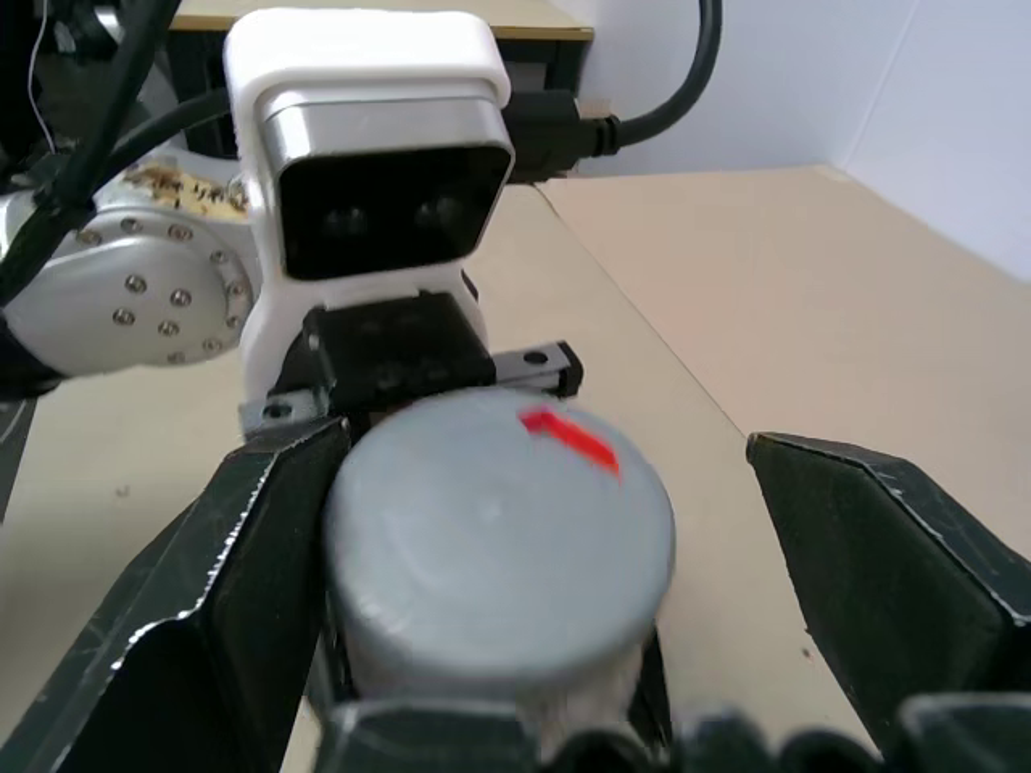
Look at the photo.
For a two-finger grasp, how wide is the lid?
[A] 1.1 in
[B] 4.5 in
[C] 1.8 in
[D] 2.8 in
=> [C]
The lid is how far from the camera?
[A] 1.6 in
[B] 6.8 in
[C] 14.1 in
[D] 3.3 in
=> [D]
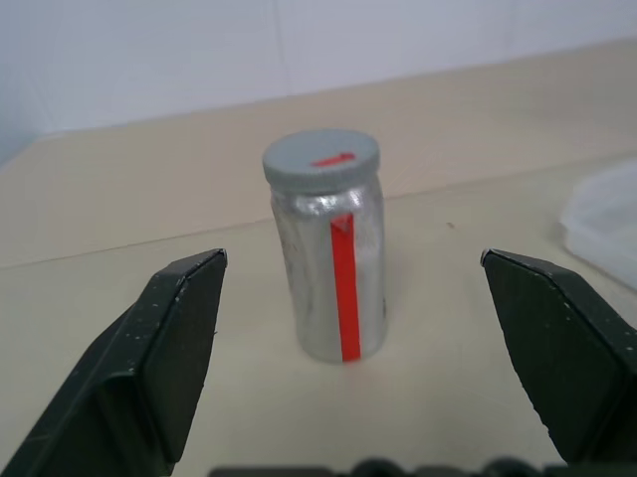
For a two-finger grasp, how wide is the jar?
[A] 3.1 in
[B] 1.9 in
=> [B]
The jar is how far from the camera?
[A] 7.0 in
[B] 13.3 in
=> [A]
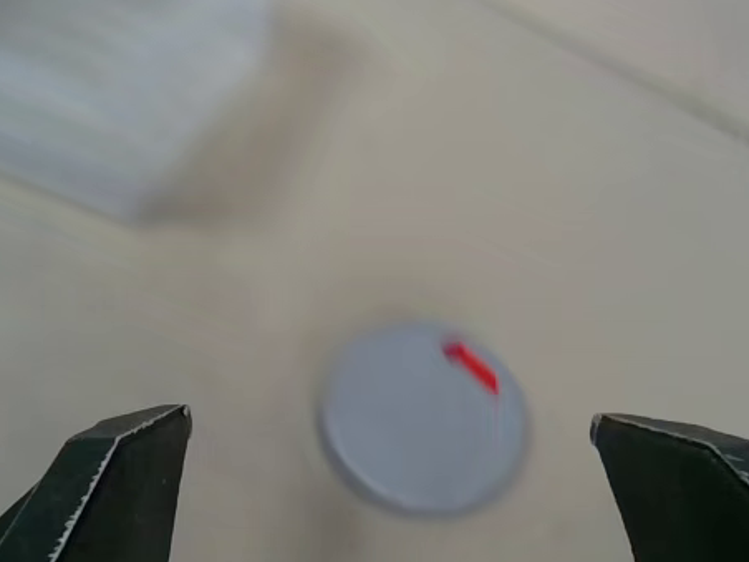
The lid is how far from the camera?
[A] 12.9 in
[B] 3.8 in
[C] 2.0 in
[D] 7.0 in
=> [D]
